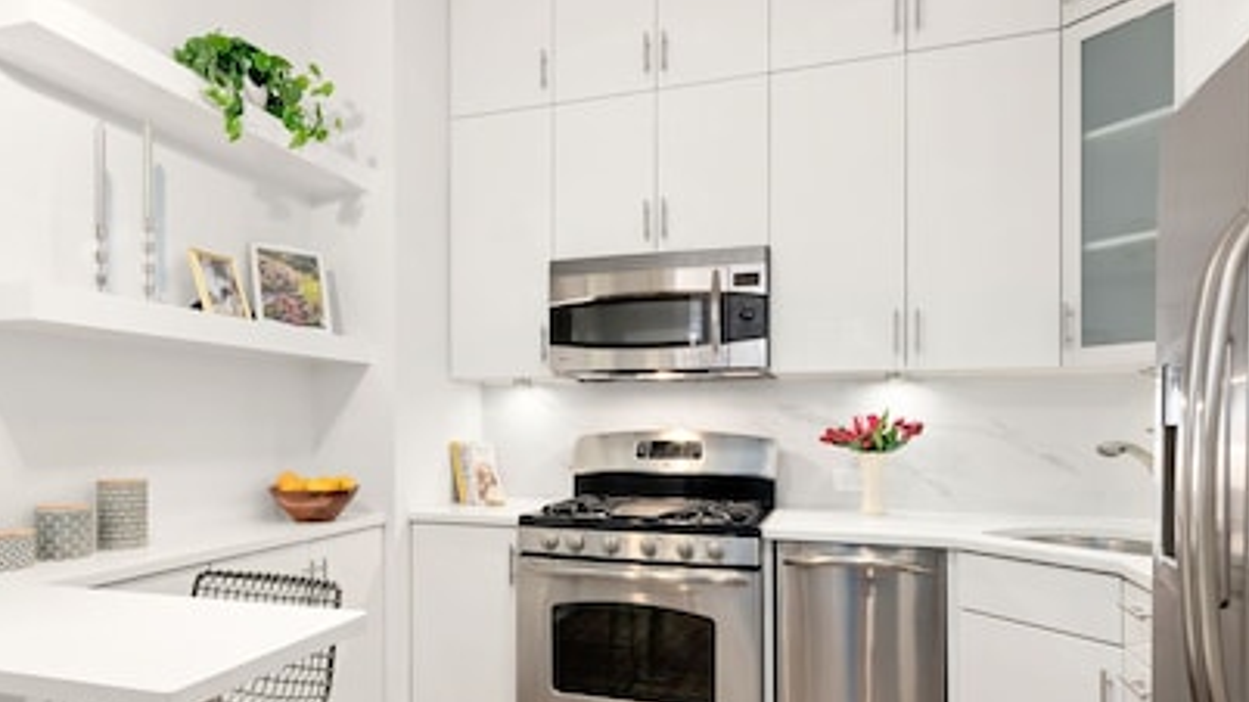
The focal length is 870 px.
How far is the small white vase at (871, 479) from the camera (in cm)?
285.6
